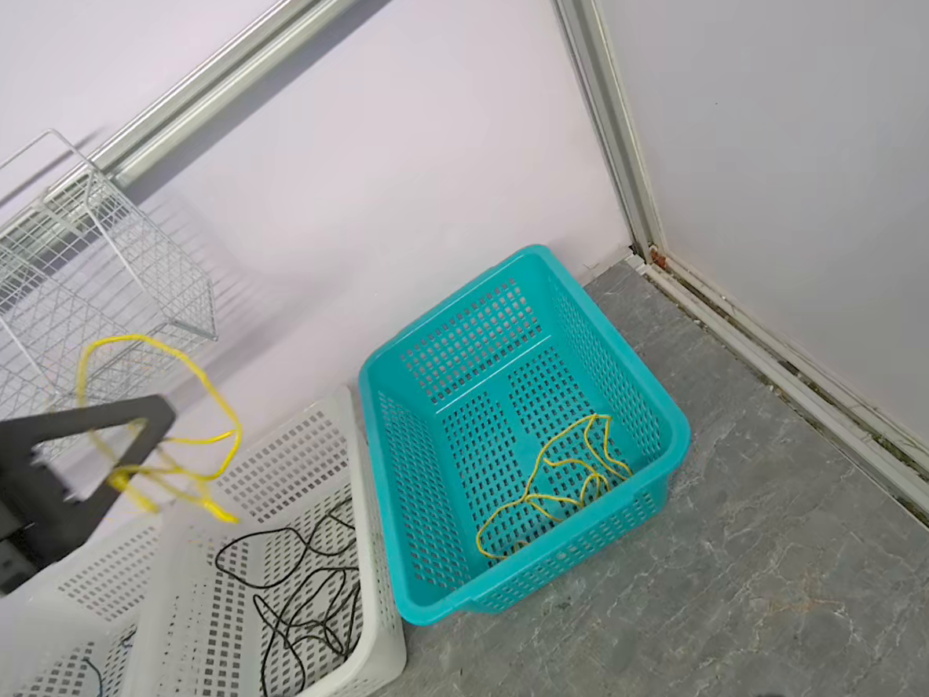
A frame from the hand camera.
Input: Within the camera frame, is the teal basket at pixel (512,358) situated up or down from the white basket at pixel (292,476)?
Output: up
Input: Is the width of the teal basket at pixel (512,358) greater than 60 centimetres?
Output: no
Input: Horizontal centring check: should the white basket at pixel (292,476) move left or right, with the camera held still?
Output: right
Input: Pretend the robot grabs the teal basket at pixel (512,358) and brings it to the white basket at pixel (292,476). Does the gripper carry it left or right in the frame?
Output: left
